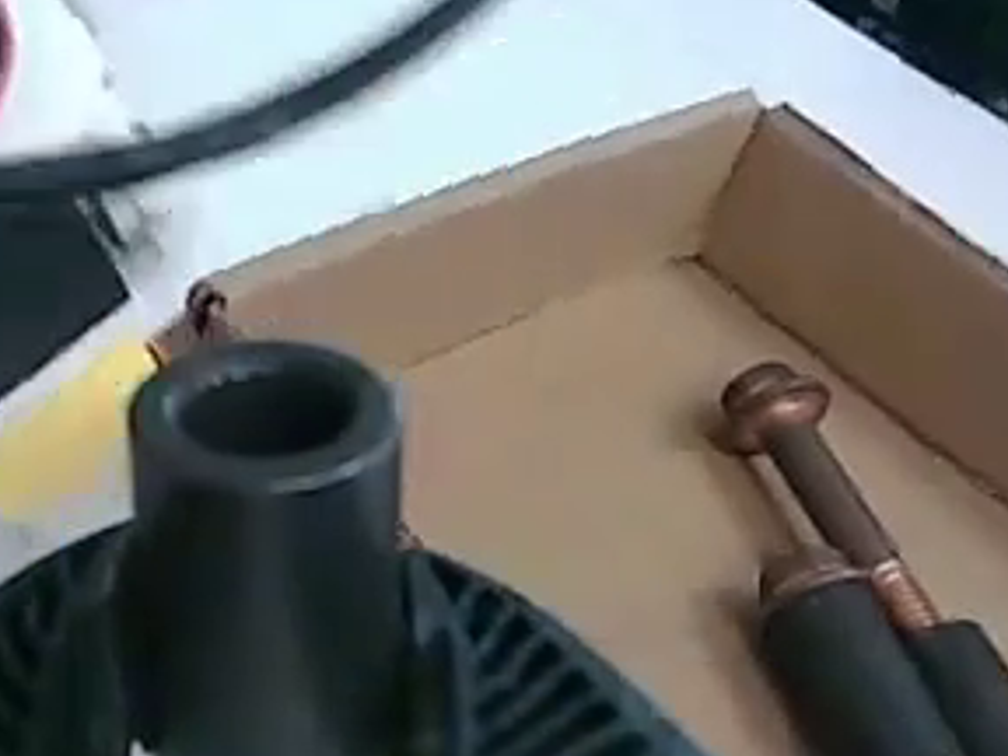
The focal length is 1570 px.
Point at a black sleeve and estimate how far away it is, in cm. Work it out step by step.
Pixel: (274, 502)
Edge pixels: (120, 618), (406, 596)
Span in pixels = sqrt((406 - 120)**2 + (618 - 596)**2) = 287 px
Actual span ~ 2.2 cm
Distance from the camera = focal length * actual span / span in pixels = 1570 * 2.2 / 287 = 12.0 cm
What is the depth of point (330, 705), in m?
0.12
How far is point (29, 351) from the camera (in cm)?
15.2
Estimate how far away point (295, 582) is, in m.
0.11
